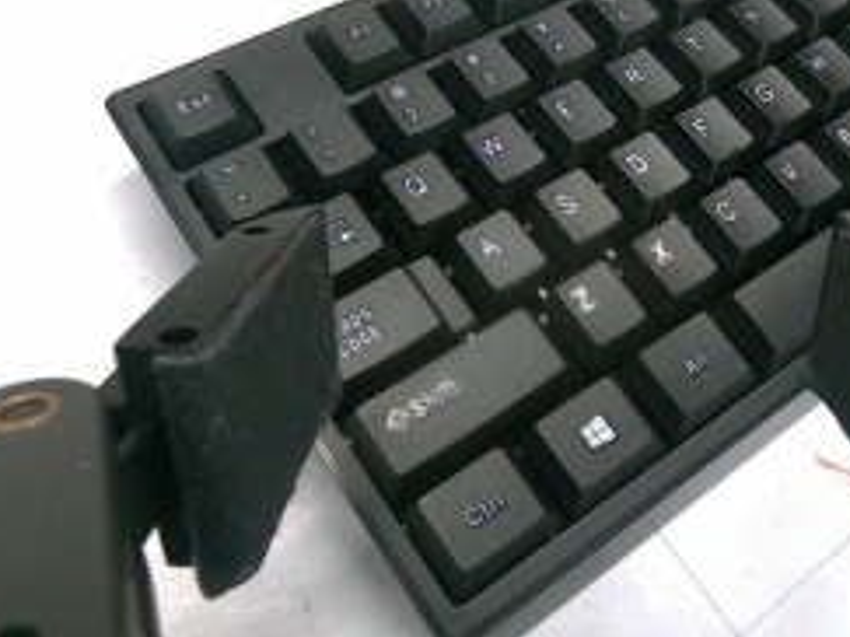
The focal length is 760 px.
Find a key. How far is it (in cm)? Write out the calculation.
Location: (438, 414)
Opposite edges: (368, 464), (548, 344)
Apparent size = √((548 - 368)² + (464 - 344)²) = 216 px
True size ≈ 3.8 cm
Depth = focal length × true size / apparent size = 760 × 3.8 / 216 = 13.4 cm
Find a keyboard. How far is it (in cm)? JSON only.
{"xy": [582, 124], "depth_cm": 15.9}
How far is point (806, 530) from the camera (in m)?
0.15
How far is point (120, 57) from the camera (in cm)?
17.7
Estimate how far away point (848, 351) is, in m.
0.10
